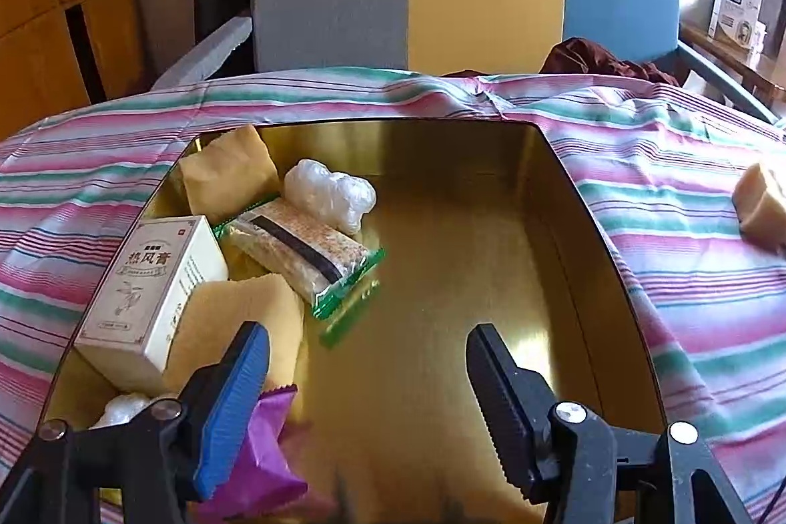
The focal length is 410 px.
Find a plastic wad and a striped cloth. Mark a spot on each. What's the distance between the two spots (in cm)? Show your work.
Plastic wad: pixel (329, 191), depth: about 27.2 cm
Striped cloth: pixel (702, 168), depth: about 34.9 cm
Difference across the image: about 41.2 cm
Depth difference = 34.9 - 27.2 = 7.7 cm
Total distance = sqrt(difference across the image^2 + depth difference^2) = sqrt(41.2^2 + 7.7^2) = 41.9 cm
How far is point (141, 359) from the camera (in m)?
0.162
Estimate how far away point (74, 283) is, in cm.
26.7
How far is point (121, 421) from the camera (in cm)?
15.1
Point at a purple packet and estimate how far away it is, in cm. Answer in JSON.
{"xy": [262, 461], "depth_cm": 13.5}
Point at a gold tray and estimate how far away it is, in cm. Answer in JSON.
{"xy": [589, 221], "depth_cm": 20.9}
